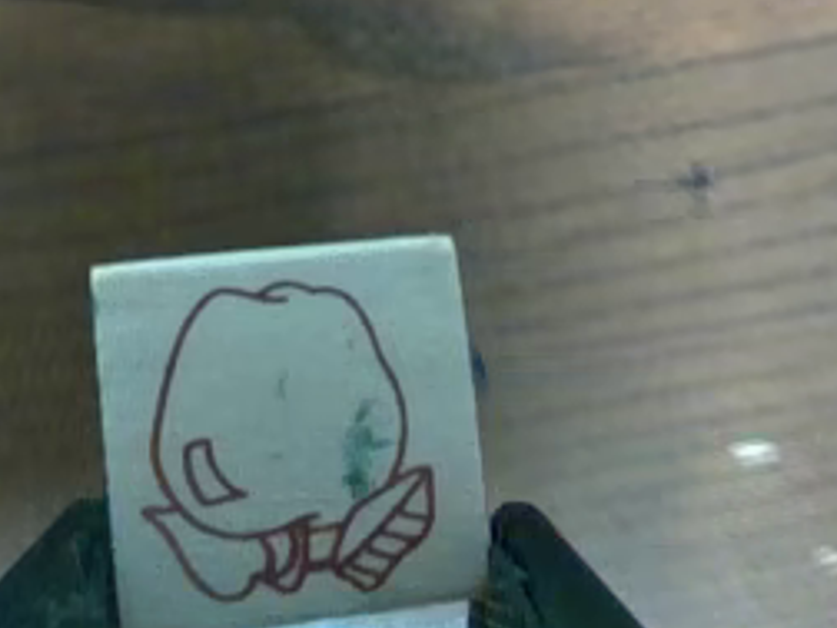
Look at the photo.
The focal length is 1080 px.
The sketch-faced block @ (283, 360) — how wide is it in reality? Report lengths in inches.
1 in
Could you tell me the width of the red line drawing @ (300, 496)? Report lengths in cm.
2 cm
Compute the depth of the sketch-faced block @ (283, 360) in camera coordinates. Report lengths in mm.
85 mm
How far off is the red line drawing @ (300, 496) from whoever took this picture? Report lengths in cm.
8 cm
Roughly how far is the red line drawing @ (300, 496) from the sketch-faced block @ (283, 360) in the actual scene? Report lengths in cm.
1 cm
